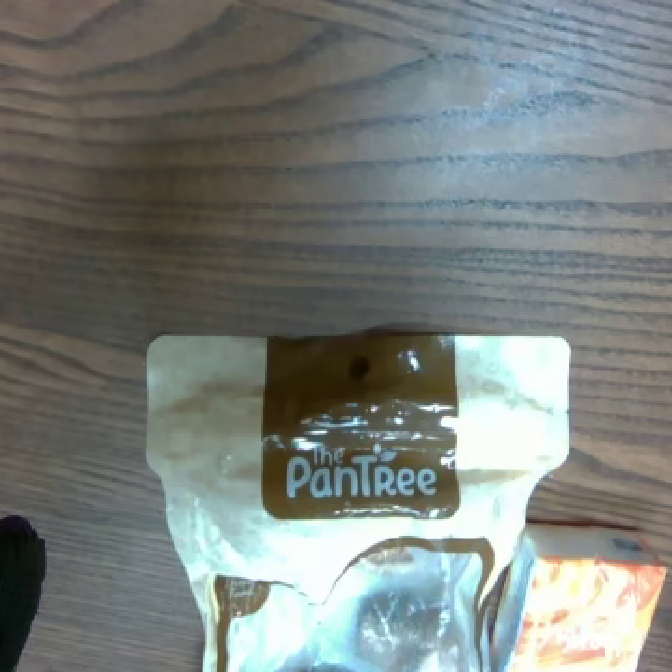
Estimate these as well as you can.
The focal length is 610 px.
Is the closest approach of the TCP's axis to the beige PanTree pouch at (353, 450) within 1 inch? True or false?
False
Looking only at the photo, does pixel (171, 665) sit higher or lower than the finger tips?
Lower
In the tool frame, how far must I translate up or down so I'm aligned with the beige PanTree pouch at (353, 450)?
Down: 2.2 inches
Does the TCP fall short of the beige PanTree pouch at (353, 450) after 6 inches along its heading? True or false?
False
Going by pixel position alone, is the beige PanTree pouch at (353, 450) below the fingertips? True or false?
False
